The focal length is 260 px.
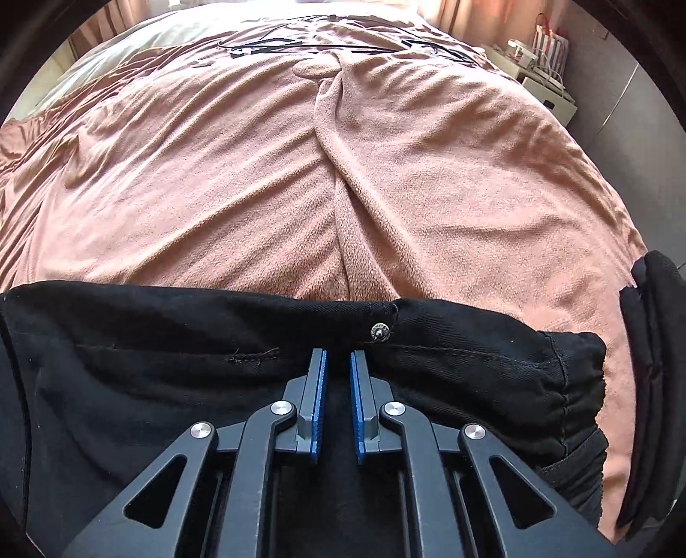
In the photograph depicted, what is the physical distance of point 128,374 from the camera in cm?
10.9

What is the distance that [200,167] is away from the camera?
0.191 metres

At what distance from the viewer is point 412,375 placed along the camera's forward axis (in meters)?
0.113

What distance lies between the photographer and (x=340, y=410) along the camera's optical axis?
4.42 inches

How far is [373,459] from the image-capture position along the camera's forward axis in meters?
0.070

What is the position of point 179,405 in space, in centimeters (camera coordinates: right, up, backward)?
(-7.3, -5.3, -10.9)

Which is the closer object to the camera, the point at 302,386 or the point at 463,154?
the point at 302,386

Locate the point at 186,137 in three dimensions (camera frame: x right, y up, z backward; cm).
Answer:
(-13.7, 14.4, -19.9)

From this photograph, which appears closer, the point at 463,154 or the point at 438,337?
the point at 438,337

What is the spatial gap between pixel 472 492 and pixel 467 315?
0.084m

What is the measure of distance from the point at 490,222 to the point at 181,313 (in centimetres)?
20.2

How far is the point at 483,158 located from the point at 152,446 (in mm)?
315

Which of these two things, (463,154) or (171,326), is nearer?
(171,326)

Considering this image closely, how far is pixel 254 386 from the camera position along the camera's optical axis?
0.118 meters

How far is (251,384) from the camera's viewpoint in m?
0.118

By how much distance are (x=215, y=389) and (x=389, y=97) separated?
0.898 ft

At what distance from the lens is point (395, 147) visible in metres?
0.198
